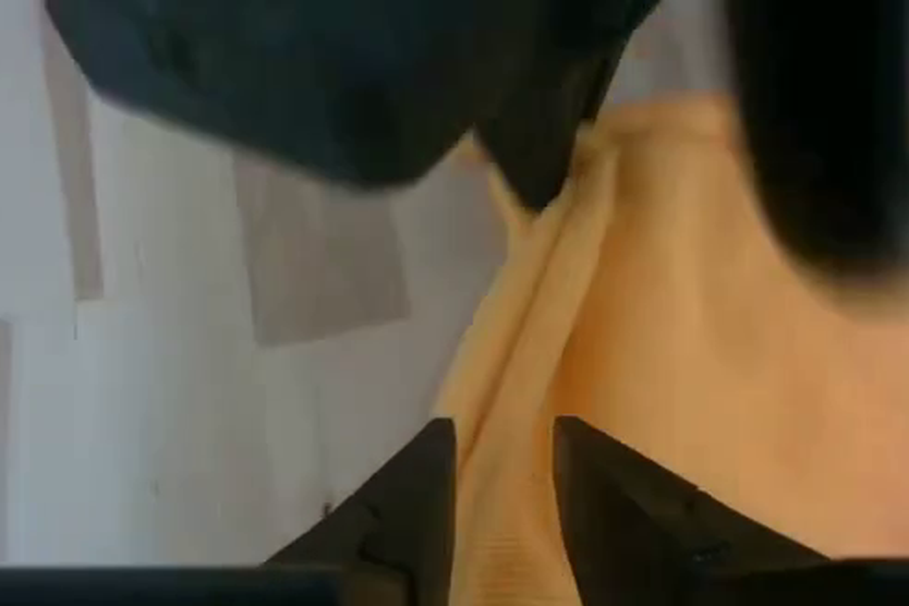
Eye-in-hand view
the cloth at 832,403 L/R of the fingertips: right
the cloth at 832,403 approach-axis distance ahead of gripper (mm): 50
